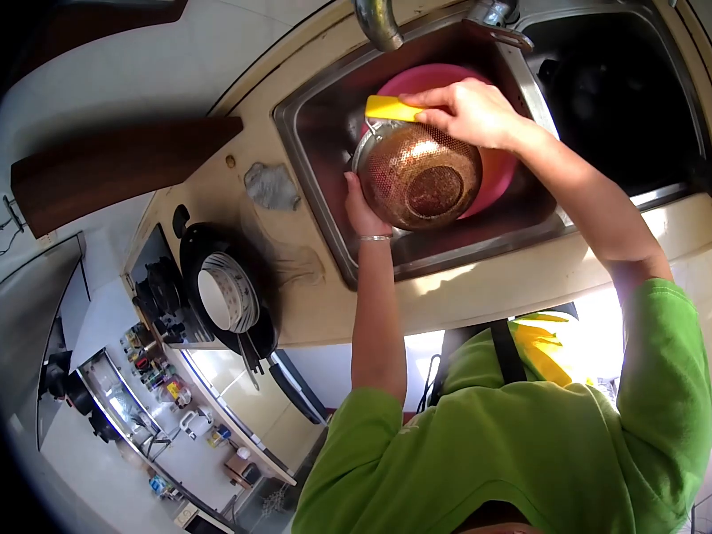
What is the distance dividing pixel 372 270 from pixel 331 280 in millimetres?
123

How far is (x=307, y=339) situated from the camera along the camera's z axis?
0.59m

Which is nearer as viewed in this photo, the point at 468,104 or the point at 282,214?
the point at 468,104

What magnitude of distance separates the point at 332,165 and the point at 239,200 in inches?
8.07

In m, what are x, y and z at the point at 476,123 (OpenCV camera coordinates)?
(0.112, -0.139, 0.218)

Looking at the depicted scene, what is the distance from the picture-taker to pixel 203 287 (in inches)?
19.35

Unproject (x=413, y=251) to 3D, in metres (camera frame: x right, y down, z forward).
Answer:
(0.126, -0.035, 0.599)

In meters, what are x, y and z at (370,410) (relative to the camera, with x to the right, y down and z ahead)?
(0.011, 0.151, 0.260)

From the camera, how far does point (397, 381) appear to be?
0.34 meters

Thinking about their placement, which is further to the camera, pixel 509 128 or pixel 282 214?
pixel 282 214

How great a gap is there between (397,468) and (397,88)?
0.54 meters

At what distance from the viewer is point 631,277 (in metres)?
0.15

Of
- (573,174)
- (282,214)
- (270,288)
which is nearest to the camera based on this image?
(573,174)

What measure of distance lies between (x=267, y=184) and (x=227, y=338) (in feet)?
1.95

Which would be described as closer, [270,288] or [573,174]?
[573,174]

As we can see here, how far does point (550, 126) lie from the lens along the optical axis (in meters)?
0.26

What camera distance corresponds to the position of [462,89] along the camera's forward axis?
8.31 inches

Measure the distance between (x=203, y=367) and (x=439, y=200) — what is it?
3.09 meters

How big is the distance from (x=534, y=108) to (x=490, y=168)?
0.15 m

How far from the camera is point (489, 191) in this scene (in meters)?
0.42

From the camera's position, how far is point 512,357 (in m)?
0.34

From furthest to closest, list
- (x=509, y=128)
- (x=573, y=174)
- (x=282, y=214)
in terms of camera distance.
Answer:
(x=282, y=214) → (x=509, y=128) → (x=573, y=174)

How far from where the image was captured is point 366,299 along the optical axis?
1.259ft
